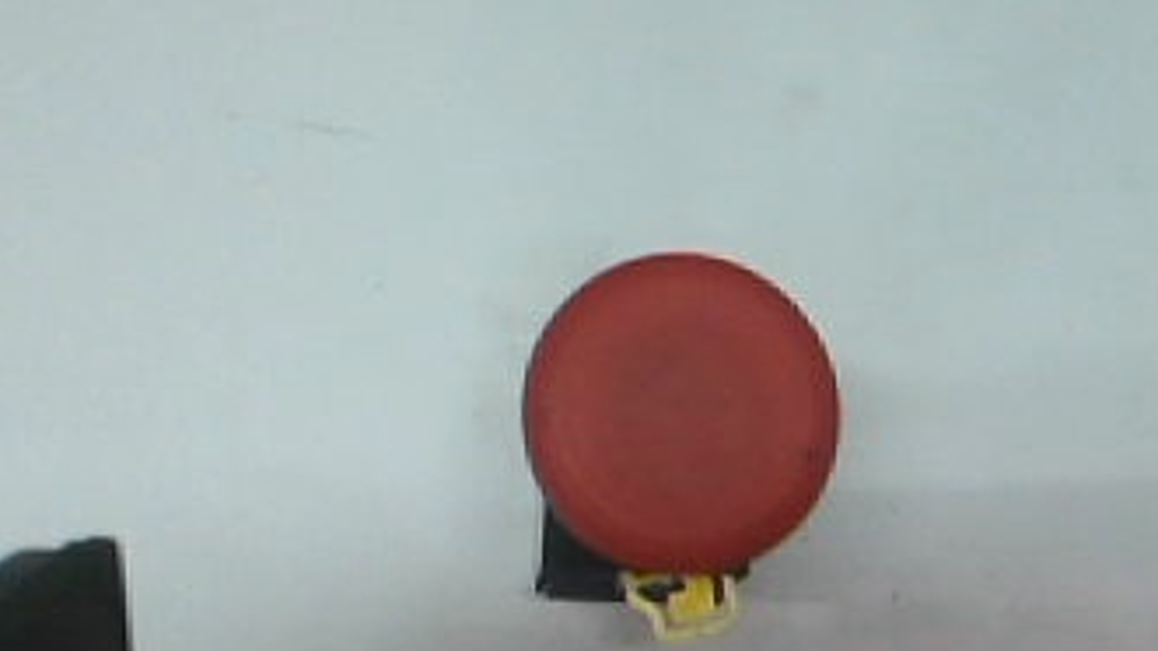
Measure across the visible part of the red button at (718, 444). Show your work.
Actual size: about 3.8 cm
Endpoints: (526, 444), (837, 444)
Size in the image = 837 - 526 = 311 px
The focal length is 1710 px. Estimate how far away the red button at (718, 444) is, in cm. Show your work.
Depth = focal length * actual size / size in the image = 1710 * 3.8 / 311 = 20.9 cm
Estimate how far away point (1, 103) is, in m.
0.281
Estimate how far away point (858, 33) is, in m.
0.310
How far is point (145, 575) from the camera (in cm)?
26.3
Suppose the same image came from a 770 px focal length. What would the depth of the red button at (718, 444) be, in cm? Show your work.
Depth = focal length * actual size / size in the image = 770 * 3.8 / 311 = 9.4 cm
